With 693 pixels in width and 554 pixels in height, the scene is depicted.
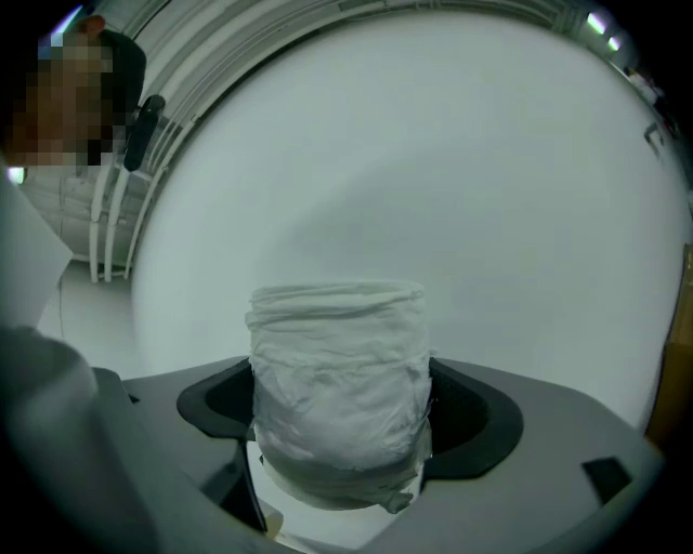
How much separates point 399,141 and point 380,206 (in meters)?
0.116

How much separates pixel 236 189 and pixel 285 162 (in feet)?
0.433

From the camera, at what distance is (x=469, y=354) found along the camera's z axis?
154 mm

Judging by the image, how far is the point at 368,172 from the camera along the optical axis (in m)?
0.209

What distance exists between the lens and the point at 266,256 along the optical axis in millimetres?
254

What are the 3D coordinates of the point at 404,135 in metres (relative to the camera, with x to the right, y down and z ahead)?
(0.090, -0.215, 0.194)

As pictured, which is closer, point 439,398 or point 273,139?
point 439,398

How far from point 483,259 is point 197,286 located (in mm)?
560

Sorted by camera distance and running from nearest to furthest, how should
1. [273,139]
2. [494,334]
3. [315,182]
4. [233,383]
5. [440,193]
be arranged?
[233,383] → [494,334] → [440,193] → [315,182] → [273,139]

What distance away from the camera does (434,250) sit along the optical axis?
0.175m

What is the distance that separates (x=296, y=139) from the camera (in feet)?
0.834

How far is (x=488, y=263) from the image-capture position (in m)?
0.152

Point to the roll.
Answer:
[338, 395]

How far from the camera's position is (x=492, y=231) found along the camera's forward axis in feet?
0.499

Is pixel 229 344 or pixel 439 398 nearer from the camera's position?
pixel 439 398

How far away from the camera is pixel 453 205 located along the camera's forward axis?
169mm

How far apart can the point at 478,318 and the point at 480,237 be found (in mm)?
94

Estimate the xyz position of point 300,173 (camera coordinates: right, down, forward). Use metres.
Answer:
(-0.076, -0.177, 0.247)
